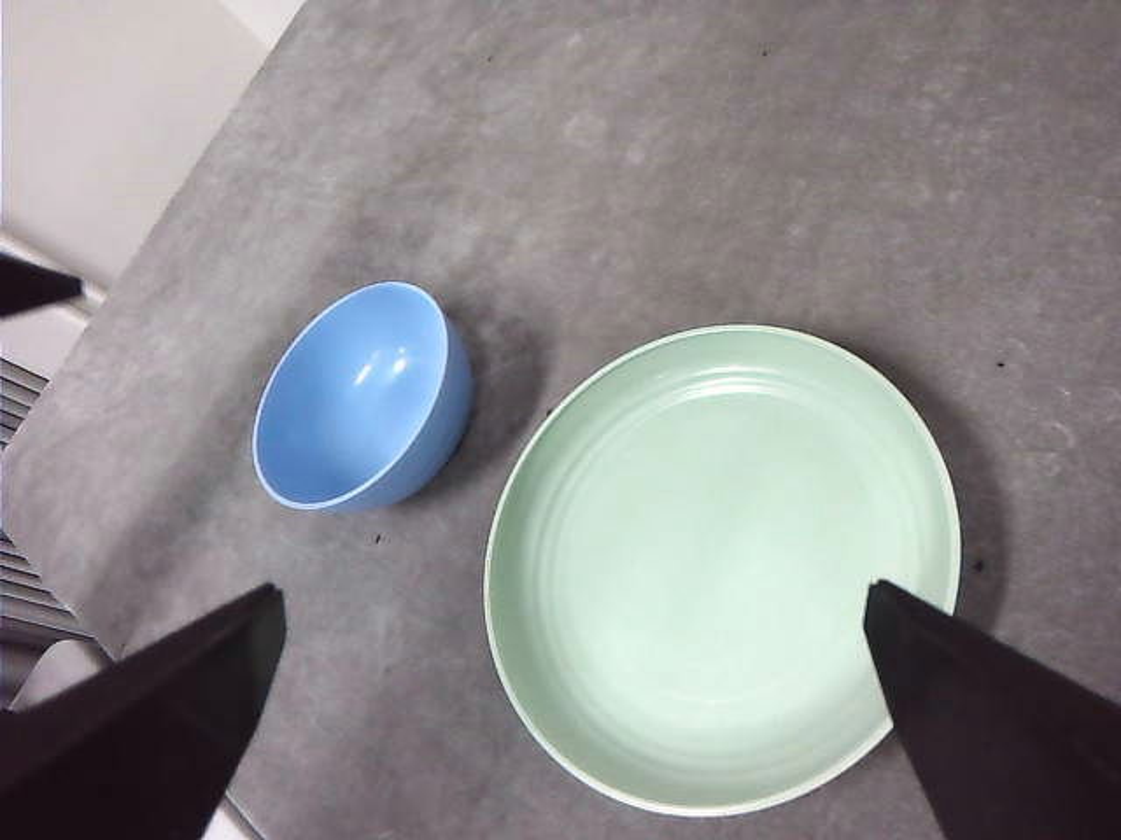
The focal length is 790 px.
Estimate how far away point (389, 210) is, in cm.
58.0
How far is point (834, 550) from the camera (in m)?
0.313
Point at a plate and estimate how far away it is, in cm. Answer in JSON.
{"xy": [722, 564], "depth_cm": 33.1}
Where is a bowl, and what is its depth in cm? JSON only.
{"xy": [359, 398], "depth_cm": 48.9}
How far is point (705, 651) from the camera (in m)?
0.320
